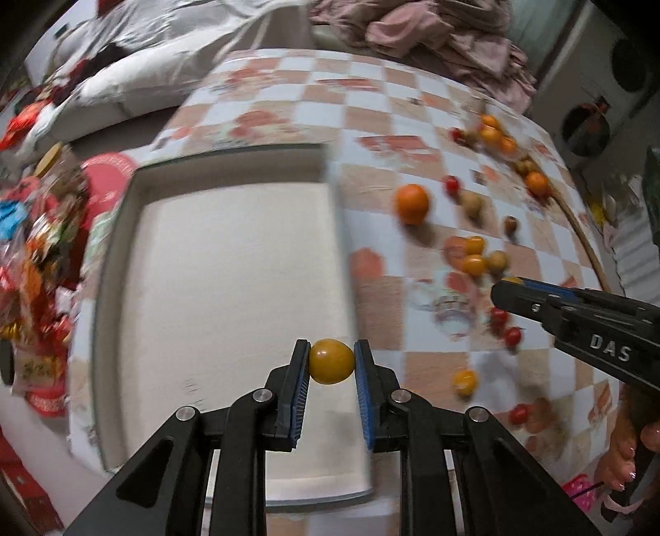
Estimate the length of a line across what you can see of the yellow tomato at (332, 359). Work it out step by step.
True size ≈ 2.2 cm
Opposite edges: (332, 338), (332, 384)
Size in pixels = 384 - 338 = 46 px
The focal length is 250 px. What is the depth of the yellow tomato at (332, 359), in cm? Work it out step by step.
Depth = focal length · true size / size in pixels = 250 · 2.2 / 46 = 12.0 cm
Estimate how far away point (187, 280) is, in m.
0.19
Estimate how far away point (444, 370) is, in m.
0.19
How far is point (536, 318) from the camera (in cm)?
11.4
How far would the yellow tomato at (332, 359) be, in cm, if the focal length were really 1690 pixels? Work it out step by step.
Depth = focal length · true size / size in pixels = 1690 · 2.2 / 46 = 80.8 cm
